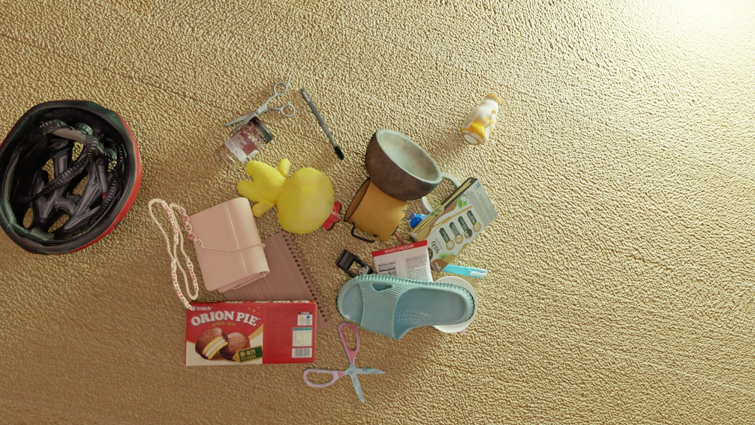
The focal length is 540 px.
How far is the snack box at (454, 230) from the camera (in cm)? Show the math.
Opposite edges: (415, 241), (479, 180)
Real size parallel to the image plane ≈ 18.4 cm
Size in the image = √((479 − 415)² + (241 − 180)²) = 88 px
Distance from the camera = focal length × real size ÷ size in the image = 540 × 18.4 ÷ 88 = 112.9 cm
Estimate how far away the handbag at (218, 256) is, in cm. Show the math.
Opposite edges: (153, 199), (191, 309)
Real size parallel to the image plane ≈ 20.5 cm
Size in the image = √((191 − 153)² + (309 − 199)²) = 116 px
Distance from the camera = focal length × real size ÷ size in the image = 540 × 20.5 ÷ 116 = 95.4 cm
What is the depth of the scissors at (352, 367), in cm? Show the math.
Opposite edges: (354, 325), (307, 384)
Real size parallel to the image plane ≈ 15.2 cm
Size in the image = √((354 − 307)² + (384 − 325)²) = 75 px
Distance from the camera = focal length × real size ÷ size in the image = 540 × 15.2 ÷ 75 = 109.4 cm
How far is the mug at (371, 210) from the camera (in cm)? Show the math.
Opposite edges: (353, 196), (400, 225)
Real size parallel to the image plane ≈ 10.8 cm
Size in the image = √((400 − 353)² + (225 − 196)²) = 55 px
Distance from the camera = focal length × real size ÷ size in the image = 540 × 10.8 ÷ 55 = 106.0 cm
